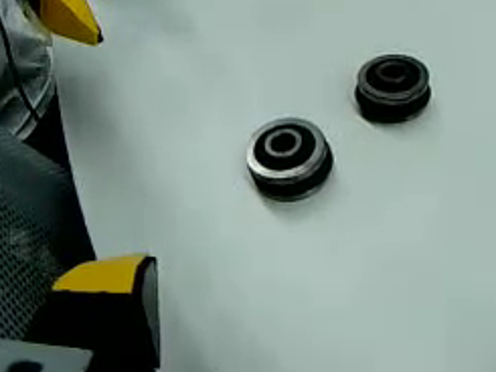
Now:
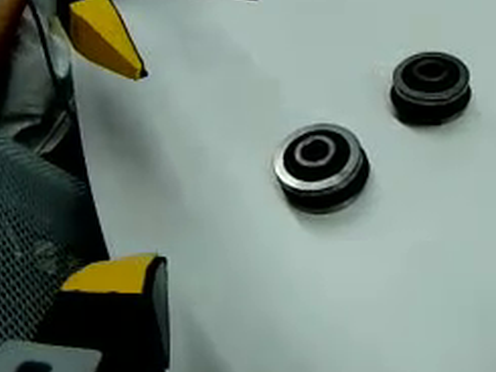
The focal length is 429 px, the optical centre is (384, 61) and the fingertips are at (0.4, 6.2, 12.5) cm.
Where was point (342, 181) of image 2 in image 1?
[306, 171]
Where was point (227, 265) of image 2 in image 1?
[200, 248]
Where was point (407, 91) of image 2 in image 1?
[371, 91]
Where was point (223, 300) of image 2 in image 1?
[193, 283]
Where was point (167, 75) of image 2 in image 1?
[141, 65]
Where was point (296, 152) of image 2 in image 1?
[266, 143]
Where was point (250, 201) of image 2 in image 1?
[220, 187]
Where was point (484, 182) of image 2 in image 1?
[442, 178]
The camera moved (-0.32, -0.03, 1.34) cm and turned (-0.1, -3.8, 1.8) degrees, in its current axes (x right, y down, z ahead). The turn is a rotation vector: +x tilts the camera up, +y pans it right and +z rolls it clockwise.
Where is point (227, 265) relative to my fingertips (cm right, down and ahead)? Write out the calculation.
Same point in image 1: (200, 248)
Lens distortion: noticeable, but triangulation still works here
Without the rotation = (200, 248) rotated by (0.1, 3.8, -1.8) degrees = (239, 248)
Shift in y = 248 - 265 = -17 px
Pixels from centre = 248 - 61 = 187 px
Depth = (focal length * move down - pixels from centre * move ahead) / shift = (429 * (-0.03) - 187 * 1.34) / (-17) = (-12.87 - 250.58) / (-17) = -263.45 / (-17) = 15.5 cm
Right of the camera ≈ -6.5 cm
Down from the camera ≈ 8.5 cm
Offset = (right, down, depth) - fingertips = (-6.5, 8.5, 15.5) - (0.4, 6.2, 12.5) = (-6.9, 2.3, 3.0) cm
If I closed now, would that point be between the fingertips? no
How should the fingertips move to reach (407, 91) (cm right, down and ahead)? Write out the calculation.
Same point in image 1: (371, 91)
Lens distortion: small
Without the rotation = (371, 91) rotated by (0.1, 3.8, -1.8) degrees = (400, 90)
Shift in x = 400 - 407 = -7 px, too small to triangulate
Estimated depth ≈ 22.2 cm
Right of the camera = (x - centre x) * depth / focal length = (407 - 384) * 22.2 / 429 = 1.2 cm
Down from the camera = (y - centre y) * depth / focal length = (91 - 61) * 22.2 / 429 = 1.6 cm
Offset = (right, down, depth) - fingertips = (1.2, 1.6, 22.2) - (0.4, 6.2, 12.5) = (0.8, -4.6, 9.7) cm
If I closed now, would that point be between the fingertips? no
